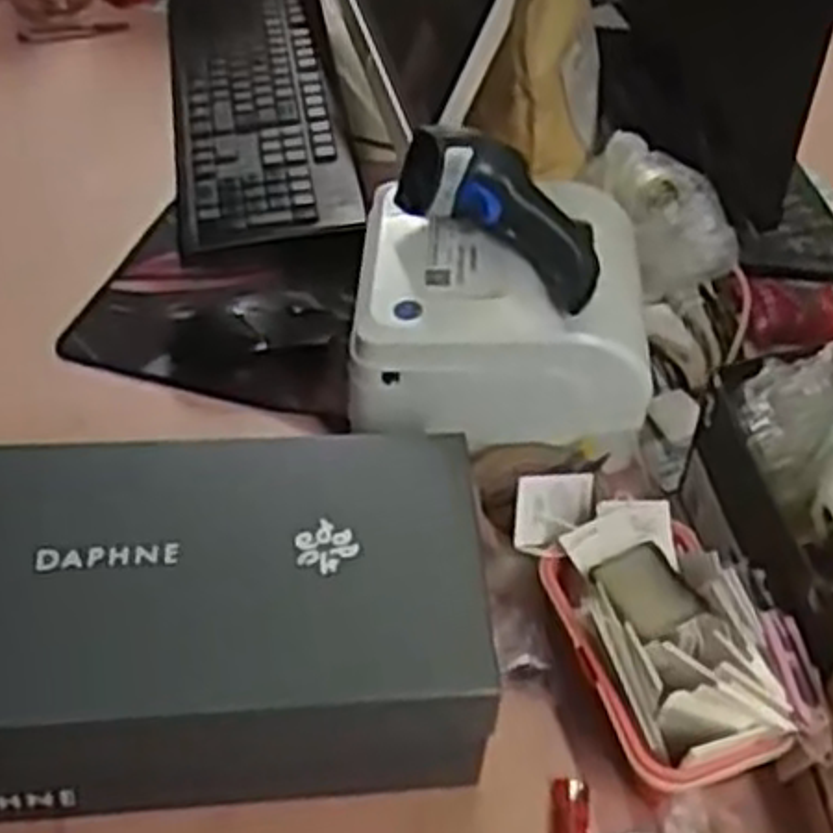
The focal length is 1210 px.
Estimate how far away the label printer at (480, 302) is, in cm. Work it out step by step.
Edges: (349, 339), (647, 339)
True size ≈ 20.2 cm
Apparent size = 647 − 349 = 298 px
Depth = focal length × true size / apparent size = 1210 × 20.2 / 298 = 82.0 cm
